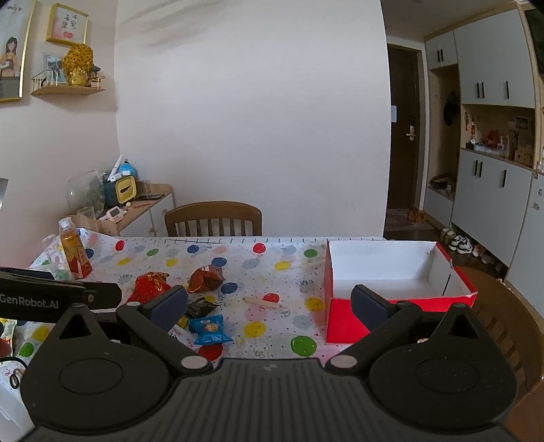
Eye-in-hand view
Q: Depth check: is the spot at column 444, row 181 in front of the spot at column 282, row 259 from the camera's point of view?
A: no
Q: Given the spot at column 435, row 272 and the spot at column 200, row 75, return the one closer to the camera. Answer in a sentence.
A: The spot at column 435, row 272 is closer to the camera.
Q: How far from the camera would you say the spot at column 372, row 183 is? Tell me briefly.
A: About 138.2 centimeters.
Q: Camera-to-spot at column 243, row 217 range? Tell me briefly.
A: It's about 108.9 centimeters away.
